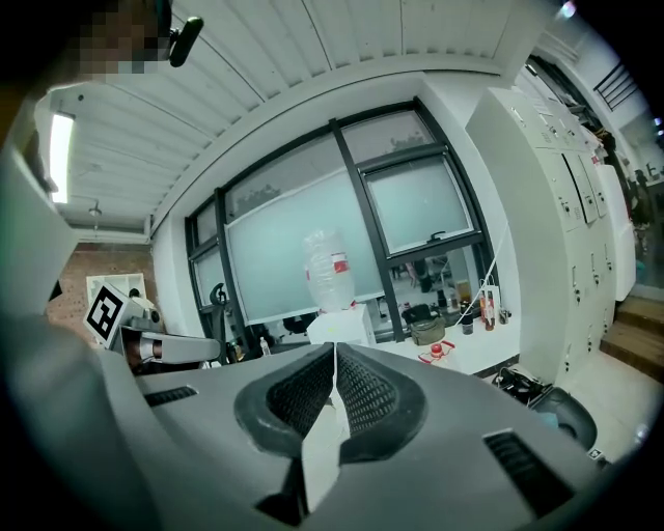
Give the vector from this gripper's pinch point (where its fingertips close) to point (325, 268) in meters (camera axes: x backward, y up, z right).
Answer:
(-0.675, 0.046, -0.039)

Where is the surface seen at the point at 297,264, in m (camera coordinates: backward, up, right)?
(-1.492, 0.017, -0.361)

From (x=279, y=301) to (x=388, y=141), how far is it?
6.461 feet

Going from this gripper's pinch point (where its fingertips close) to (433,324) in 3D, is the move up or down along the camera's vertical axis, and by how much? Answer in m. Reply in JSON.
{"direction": "down", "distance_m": 0.368}

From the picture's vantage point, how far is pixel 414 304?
4.611 feet

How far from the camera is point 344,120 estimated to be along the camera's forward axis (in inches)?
50.13

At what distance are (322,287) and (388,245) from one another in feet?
2.411

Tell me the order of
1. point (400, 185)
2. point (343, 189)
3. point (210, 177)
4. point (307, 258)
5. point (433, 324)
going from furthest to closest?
point (210, 177)
point (343, 189)
point (400, 185)
point (433, 324)
point (307, 258)

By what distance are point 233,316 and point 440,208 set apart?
244.9cm

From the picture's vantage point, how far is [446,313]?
4.409ft

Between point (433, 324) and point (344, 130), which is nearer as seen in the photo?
point (433, 324)

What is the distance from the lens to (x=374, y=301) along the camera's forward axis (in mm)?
1343

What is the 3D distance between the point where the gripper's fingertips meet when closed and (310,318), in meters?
1.501

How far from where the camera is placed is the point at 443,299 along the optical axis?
1.342 metres

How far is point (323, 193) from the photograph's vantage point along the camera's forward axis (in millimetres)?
1402

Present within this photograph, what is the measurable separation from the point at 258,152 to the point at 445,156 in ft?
6.319

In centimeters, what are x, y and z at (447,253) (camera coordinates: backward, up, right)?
(-127.0, 12.3, 105.1)

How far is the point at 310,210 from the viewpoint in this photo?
4.718ft

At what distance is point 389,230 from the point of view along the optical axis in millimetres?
1253

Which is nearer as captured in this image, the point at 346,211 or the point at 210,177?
the point at 346,211

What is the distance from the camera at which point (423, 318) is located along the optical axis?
4.445ft

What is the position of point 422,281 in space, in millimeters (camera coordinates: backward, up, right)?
(-1373, -141, 839)

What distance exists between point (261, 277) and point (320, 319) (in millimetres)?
1081

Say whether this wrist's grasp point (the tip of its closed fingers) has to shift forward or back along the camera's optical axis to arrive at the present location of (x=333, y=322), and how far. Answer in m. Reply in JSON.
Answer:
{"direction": "forward", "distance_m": 0.652}

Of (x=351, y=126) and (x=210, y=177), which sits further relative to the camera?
(x=210, y=177)

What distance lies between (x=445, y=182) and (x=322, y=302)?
4.700 ft

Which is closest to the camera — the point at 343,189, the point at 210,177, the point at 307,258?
the point at 307,258
